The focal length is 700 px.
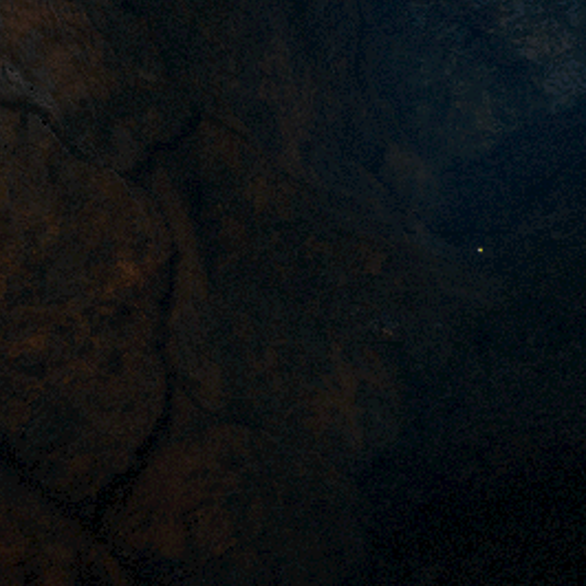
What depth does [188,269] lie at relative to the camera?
4.44 m

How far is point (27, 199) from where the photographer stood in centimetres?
356

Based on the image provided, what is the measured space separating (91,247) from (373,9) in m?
7.26

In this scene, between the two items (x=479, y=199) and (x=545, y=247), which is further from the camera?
(x=479, y=199)

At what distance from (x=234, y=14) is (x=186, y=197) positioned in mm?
2242

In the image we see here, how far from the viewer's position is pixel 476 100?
10174 mm

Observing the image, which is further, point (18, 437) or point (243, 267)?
point (243, 267)

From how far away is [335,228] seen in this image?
18.7 ft

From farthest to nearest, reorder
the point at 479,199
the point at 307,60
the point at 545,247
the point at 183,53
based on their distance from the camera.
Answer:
the point at 479,199
the point at 307,60
the point at 545,247
the point at 183,53

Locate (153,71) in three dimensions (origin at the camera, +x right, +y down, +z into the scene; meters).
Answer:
(-1.05, -1.66, 5.13)

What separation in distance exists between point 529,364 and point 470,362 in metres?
0.47

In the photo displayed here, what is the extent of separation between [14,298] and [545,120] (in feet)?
26.7

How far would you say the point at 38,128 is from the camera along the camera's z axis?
379cm

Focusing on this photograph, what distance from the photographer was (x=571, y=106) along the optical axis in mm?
9550

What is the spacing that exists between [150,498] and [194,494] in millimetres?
239

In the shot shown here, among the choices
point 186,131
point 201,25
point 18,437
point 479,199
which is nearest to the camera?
point 18,437

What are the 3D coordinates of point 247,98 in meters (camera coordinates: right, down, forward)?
(-0.44, -1.79, 6.47)

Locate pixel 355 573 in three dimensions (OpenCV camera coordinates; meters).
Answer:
(0.26, 1.28, 3.39)

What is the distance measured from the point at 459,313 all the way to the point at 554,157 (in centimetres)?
354

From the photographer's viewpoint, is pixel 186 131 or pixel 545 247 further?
pixel 545 247

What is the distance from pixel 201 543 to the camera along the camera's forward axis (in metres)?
3.22

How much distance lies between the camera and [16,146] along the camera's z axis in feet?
11.9

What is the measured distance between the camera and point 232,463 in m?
3.66
